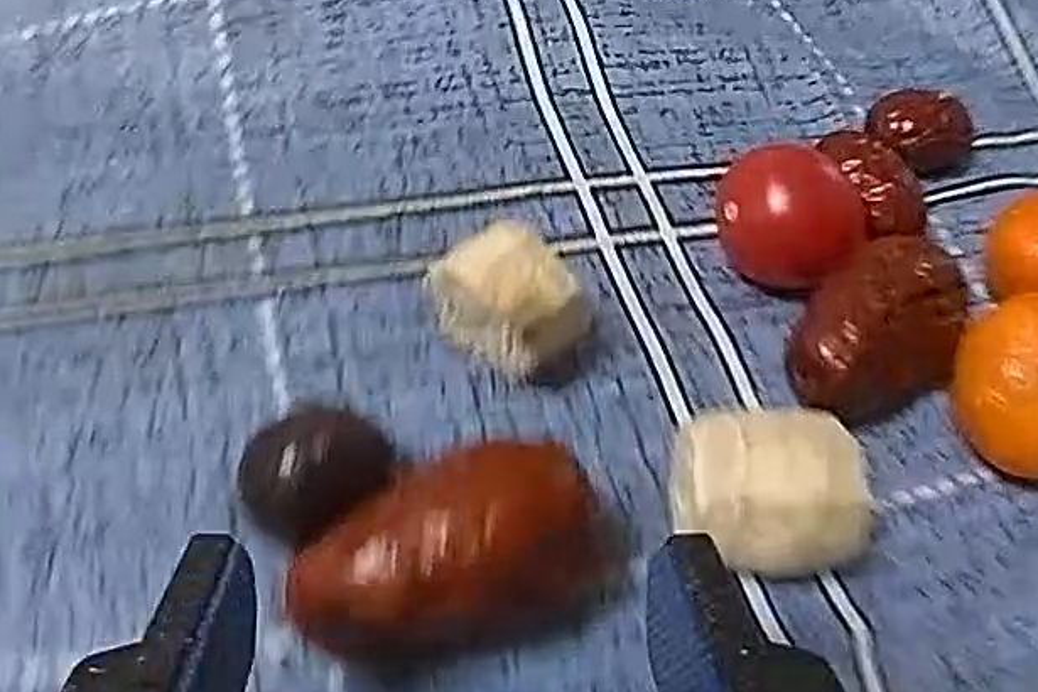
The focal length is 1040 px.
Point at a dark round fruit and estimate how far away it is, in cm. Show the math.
Position in the image: (321, 459)
Edge pixels: (249, 511), (370, 423)
Span in the image = sqrt((370 - 249)^2 + (511 - 423)^2) = 150 px
Actual span: about 2.4 cm
Depth = focal length * actual span / span in the image = 1040 * 2.4 / 150 = 16.6 cm
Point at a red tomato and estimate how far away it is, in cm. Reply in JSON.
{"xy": [790, 215], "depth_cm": 19.8}
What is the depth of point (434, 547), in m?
0.14
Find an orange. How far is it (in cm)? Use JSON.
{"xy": [1033, 375], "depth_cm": 17.1}
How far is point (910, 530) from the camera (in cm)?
17.6
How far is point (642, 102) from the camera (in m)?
0.24
